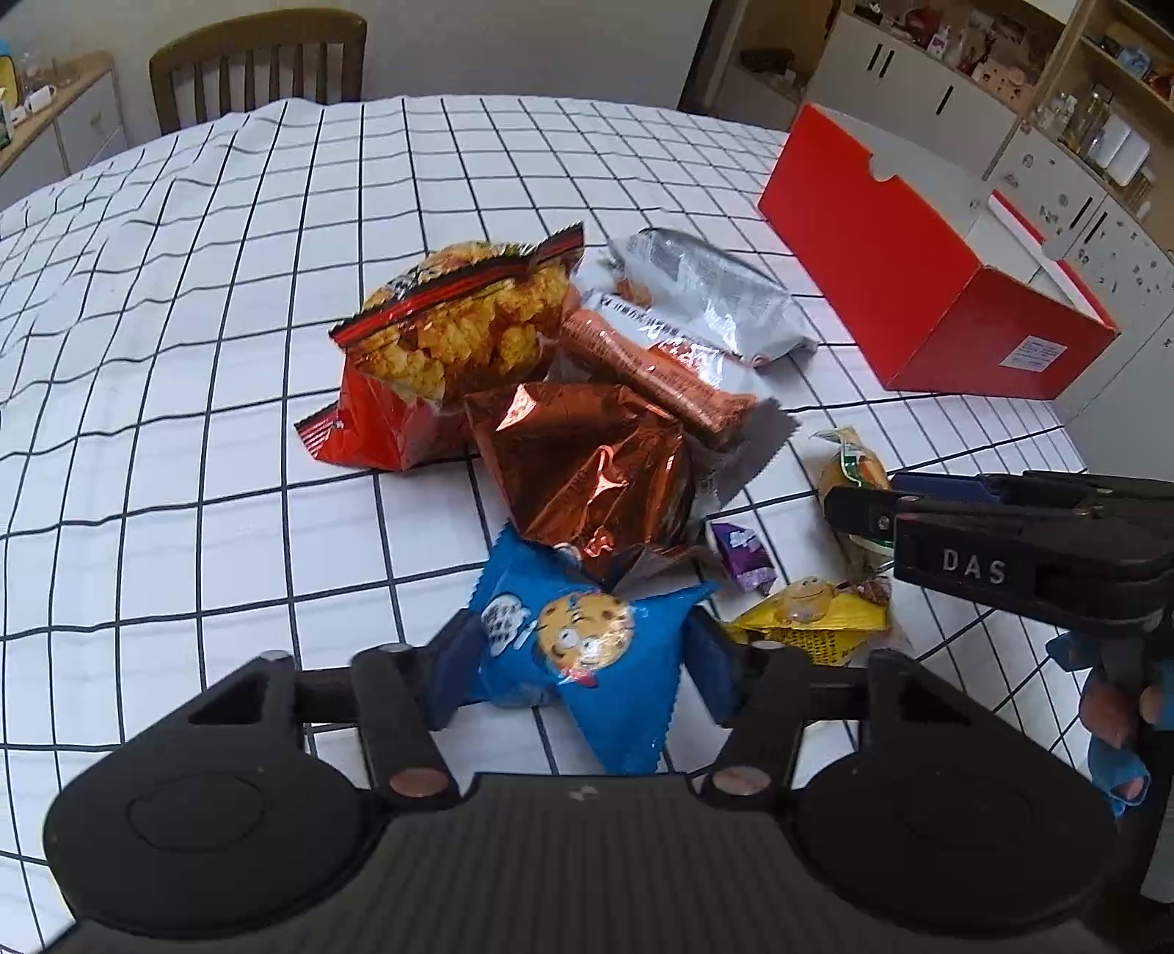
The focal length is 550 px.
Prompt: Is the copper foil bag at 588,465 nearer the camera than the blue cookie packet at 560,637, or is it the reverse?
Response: The blue cookie packet.

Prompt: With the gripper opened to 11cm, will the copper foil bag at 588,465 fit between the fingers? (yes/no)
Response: Yes.

